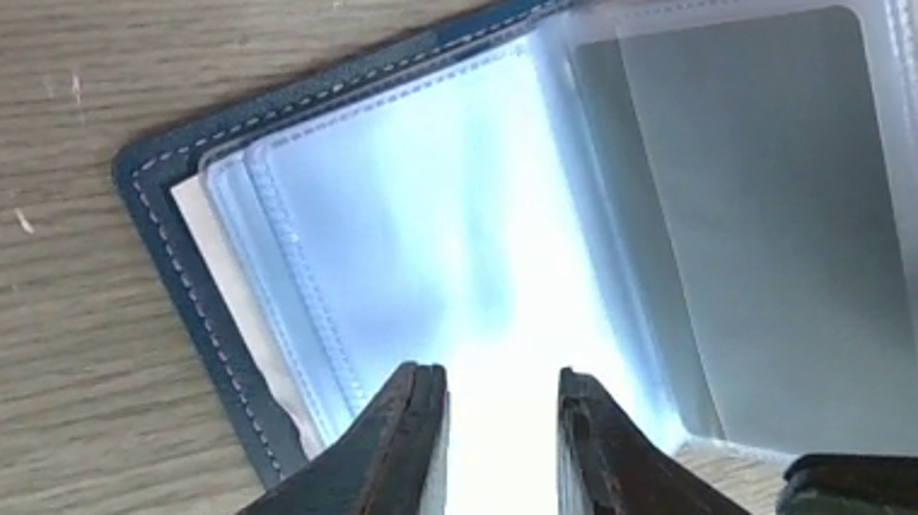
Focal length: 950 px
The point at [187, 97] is 0.0 cm above the table.
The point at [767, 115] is 3.4 cm above the table.
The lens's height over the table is 16.2 cm.
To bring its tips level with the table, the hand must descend 3.5 cm.
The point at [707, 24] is 2.7 cm above the table.
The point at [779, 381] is 2.9 cm above the table.
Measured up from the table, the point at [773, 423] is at 2.7 cm.
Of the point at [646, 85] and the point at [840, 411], the point at [840, 411] is higher.
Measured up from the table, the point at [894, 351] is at 4.9 cm.
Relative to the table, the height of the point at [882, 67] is 5.0 cm.
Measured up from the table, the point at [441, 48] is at 0.0 cm.
